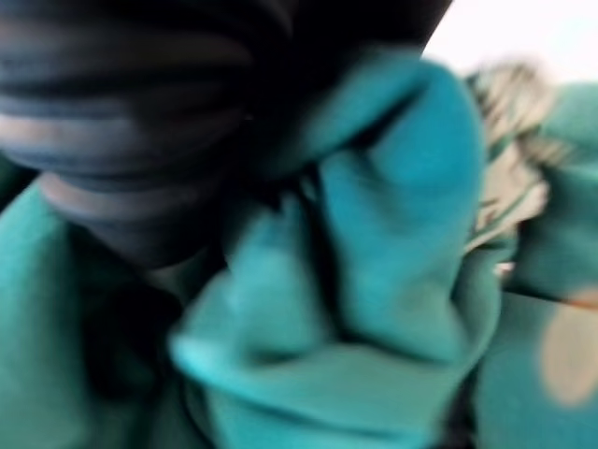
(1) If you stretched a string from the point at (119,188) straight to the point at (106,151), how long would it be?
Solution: approx. 1.1 centimeters
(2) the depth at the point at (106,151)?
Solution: approx. 6.4 centimeters
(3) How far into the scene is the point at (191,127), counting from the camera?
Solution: approx. 6.7 centimeters
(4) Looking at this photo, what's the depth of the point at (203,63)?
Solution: approx. 6.1 centimeters
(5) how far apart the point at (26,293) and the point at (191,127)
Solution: approx. 5.8 centimeters
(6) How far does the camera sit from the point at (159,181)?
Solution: approx. 7.2 centimeters
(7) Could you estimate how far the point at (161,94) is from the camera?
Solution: approx. 6.1 centimeters
